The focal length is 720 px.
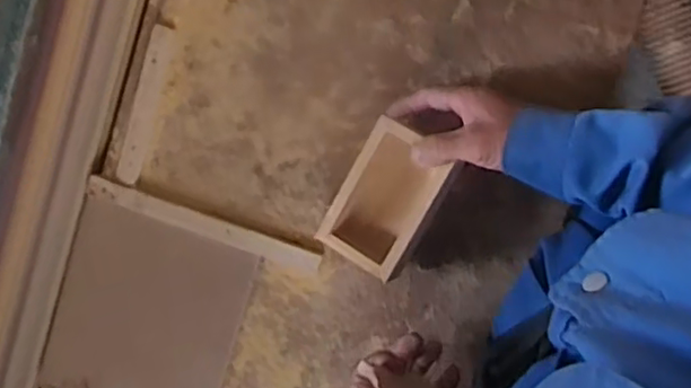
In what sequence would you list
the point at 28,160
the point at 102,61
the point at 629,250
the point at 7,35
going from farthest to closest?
the point at 102,61 > the point at 28,160 > the point at 7,35 > the point at 629,250

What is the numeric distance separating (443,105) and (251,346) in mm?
301

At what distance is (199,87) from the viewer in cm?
69.1

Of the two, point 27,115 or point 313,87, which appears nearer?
point 27,115

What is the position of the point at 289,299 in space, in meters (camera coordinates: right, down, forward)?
(-0.054, 0.102, 0.694)

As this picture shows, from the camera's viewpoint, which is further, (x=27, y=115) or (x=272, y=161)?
(x=272, y=161)

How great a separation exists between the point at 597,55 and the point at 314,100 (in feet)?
0.851

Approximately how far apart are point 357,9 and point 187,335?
359mm

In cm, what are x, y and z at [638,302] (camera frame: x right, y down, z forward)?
(14.6, 5.4, 35.6)

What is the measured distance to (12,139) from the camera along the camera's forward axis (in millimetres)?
570

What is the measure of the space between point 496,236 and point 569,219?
0.220ft

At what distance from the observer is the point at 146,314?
0.714 metres

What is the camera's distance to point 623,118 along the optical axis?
1.708 ft

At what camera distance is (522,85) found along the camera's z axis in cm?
65.4

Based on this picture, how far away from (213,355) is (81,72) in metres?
0.299

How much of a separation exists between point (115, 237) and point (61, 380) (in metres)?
0.165

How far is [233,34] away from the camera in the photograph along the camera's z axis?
0.683 meters

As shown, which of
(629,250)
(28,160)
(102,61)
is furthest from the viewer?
(102,61)

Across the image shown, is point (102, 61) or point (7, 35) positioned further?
point (102, 61)

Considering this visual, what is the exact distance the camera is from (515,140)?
55.7 centimetres

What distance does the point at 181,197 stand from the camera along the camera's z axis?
27.46 inches

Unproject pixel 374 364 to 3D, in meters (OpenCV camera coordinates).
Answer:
(0.023, 0.138, 0.578)

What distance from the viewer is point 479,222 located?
0.667 m
